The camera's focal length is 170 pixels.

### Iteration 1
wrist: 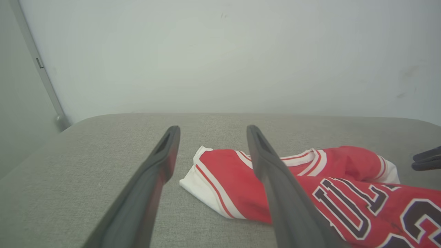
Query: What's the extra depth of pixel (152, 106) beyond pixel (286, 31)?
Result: Approximately 12.1 cm

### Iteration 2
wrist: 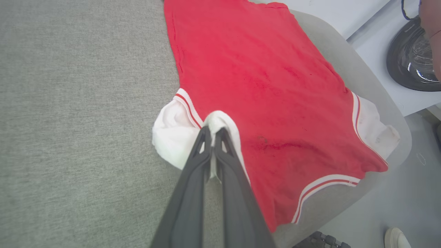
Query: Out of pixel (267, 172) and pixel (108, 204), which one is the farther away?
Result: Pixel (267, 172)

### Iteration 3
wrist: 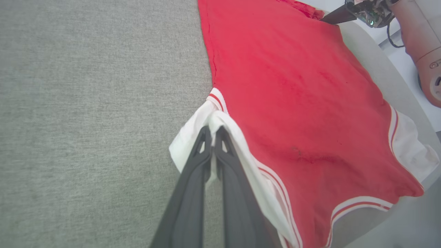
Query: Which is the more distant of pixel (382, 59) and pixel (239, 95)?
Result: Pixel (382, 59)
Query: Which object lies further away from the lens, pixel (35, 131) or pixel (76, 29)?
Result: Pixel (76, 29)
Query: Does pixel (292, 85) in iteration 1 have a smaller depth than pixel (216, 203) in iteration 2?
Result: No
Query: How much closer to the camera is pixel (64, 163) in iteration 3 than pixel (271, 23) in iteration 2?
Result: 24.5 cm
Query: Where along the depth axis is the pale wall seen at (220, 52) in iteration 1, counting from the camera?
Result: Approximately 57.4 cm
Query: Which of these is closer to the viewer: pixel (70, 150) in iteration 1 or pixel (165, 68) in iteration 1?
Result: Pixel (70, 150) in iteration 1
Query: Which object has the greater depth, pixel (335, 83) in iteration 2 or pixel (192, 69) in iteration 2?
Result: Pixel (335, 83) in iteration 2
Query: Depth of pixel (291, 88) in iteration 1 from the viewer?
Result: Approximately 64.0 cm
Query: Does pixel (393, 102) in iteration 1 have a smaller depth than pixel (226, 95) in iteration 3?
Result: No
